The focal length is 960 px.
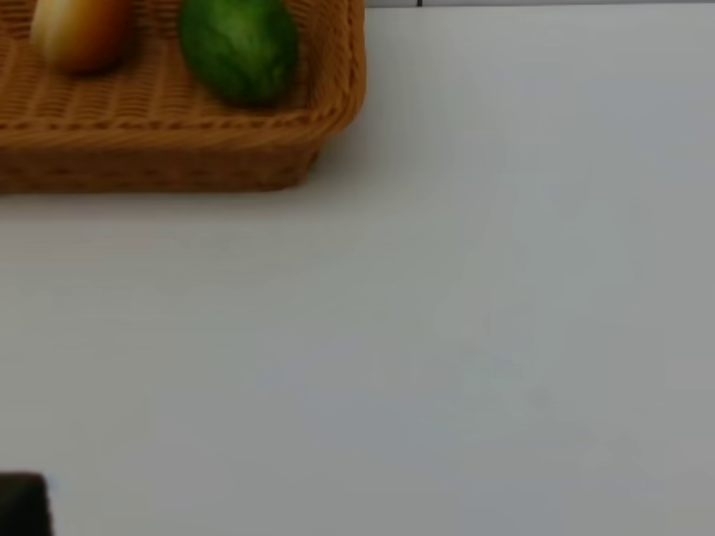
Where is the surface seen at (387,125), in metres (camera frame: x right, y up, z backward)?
(0.019, 0.088, -0.595)

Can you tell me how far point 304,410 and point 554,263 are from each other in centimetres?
16.0

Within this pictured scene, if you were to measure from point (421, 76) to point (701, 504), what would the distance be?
0.331 metres

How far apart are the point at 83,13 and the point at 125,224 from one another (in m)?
0.136

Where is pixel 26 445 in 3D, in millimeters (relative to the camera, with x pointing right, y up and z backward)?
(-148, -79, -434)

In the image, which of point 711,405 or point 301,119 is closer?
point 711,405

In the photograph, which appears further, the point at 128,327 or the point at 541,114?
the point at 541,114

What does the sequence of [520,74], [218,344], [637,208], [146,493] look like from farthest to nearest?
[520,74]
[637,208]
[218,344]
[146,493]

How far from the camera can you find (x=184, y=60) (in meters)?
0.576

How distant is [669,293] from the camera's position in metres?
0.495

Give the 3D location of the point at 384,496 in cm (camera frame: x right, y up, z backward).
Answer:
(1.2, -9.8, -41.5)

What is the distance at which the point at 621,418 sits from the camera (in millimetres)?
442

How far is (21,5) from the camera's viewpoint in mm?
630

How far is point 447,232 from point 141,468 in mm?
207

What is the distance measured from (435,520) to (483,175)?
226 millimetres

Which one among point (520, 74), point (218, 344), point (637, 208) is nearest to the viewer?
point (218, 344)

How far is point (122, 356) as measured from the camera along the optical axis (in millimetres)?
469

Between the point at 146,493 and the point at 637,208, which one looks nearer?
the point at 146,493

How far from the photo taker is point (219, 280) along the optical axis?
50.3 cm

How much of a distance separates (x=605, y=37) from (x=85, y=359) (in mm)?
409

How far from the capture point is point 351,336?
1.563 ft

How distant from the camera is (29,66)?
62.3 cm

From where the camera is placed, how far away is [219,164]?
0.519m
